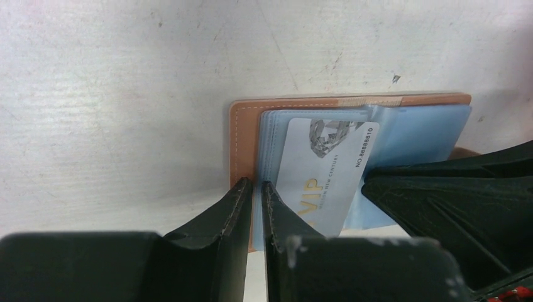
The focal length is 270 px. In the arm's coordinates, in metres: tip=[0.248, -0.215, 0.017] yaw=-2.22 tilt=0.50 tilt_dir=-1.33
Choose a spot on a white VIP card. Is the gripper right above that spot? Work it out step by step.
White VIP card: pixel (328, 145)
Going straight down, the gripper lands at: (250, 175)
Offset right in the image ~ 0.042 m
Offset up in the image ~ 0.018 m
Image right, in the arm's axes = (cos(yaw), sin(yaw)) = (cos(-2.22), sin(-2.22)) = (-0.605, -0.797)
Image up, in the arm's axes = (-sin(yaw), cos(yaw)) = (0.797, -0.605)
Move = offset right * image right + offset up * image up = 0.042 * (-0.605, -0.797) + 0.018 * (0.797, -0.605) = (-0.011, -0.044) m
Target = tip + move = (0.248, -0.215) + (-0.011, -0.044) = (0.237, -0.259) m
Length of the move = sqrt((-0.011)**2 + (-0.044)**2) = 0.045 m
Lined up (within 0.02 m)? 0.045 >= 0.02, so no
